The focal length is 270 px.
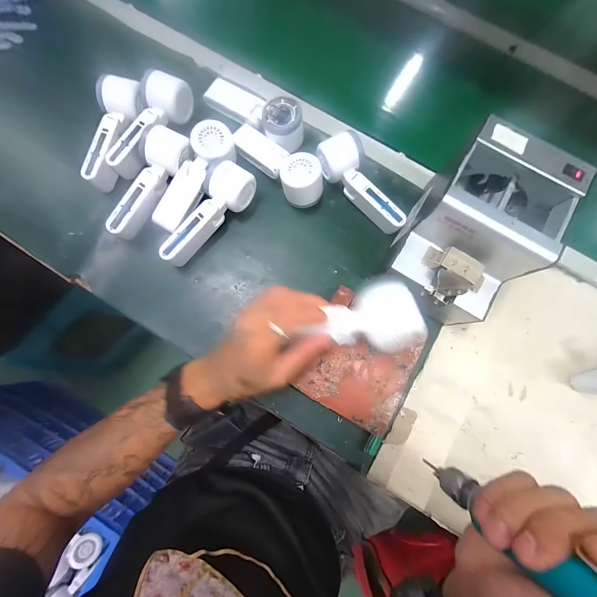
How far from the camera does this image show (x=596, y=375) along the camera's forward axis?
1.128 feet

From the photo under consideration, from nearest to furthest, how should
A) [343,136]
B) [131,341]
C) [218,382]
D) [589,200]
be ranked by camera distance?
[218,382]
[343,136]
[589,200]
[131,341]

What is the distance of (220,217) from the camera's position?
0.385 metres

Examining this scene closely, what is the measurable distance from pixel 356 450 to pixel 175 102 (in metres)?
0.554

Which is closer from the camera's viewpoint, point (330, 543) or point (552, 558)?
point (552, 558)

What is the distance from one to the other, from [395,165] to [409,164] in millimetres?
22

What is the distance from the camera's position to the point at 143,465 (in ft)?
0.960

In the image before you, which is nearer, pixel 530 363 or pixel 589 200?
pixel 530 363

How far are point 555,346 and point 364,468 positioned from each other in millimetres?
324

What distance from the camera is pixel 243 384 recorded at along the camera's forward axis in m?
0.261

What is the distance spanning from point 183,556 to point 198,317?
0.832 feet

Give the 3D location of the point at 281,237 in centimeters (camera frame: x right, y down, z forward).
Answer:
(-2.5, -9.1, 39.4)

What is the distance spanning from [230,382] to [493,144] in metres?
0.359

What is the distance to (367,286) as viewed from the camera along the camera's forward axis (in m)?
0.276

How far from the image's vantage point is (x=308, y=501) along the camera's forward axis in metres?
0.416

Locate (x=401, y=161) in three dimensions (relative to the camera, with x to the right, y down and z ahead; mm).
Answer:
(166, -221, 428)

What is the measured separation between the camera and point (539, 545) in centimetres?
14.4

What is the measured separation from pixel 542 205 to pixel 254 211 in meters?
0.357

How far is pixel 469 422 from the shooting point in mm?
353

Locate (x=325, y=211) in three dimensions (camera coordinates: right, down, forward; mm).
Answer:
(42, -134, 408)

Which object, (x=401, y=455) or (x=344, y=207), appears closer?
(x=401, y=455)

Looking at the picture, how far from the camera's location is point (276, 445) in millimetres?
462

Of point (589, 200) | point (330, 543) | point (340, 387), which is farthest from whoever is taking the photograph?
point (589, 200)
